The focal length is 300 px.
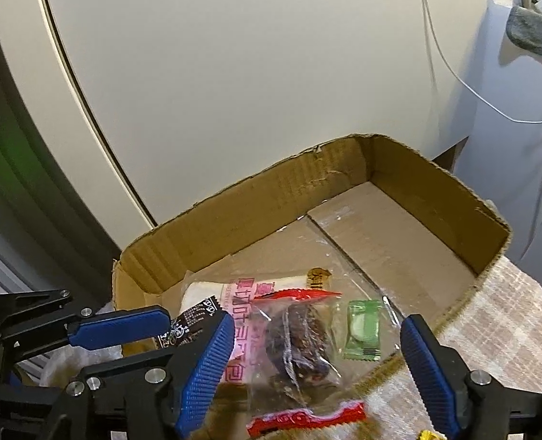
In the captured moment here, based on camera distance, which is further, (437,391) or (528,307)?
(528,307)

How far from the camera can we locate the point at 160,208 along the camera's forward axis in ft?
0.884

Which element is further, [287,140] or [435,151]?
[435,151]

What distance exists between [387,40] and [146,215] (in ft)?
1.086

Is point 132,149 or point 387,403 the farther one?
point 132,149

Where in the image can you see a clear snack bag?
(299, 346)

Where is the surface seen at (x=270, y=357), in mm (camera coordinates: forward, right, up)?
(131, -2, -65)

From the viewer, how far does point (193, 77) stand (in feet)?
0.719

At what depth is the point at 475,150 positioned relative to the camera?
1.789 feet

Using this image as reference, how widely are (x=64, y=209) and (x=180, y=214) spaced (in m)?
0.224

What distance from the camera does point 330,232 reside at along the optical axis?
0.257m

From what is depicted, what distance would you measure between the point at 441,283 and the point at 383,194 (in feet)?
0.361

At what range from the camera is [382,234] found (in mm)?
244

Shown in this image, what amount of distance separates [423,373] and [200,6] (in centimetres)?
26.5

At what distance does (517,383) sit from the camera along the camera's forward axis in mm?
129

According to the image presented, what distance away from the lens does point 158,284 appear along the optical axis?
0.249m

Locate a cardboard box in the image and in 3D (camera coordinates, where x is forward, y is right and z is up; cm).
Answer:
[430,168], at (21.2, 12.7, 4.4)

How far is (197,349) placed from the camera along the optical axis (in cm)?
8.9

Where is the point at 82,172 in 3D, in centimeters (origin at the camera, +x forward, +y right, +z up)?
(20.1, -15.2, 4.0)
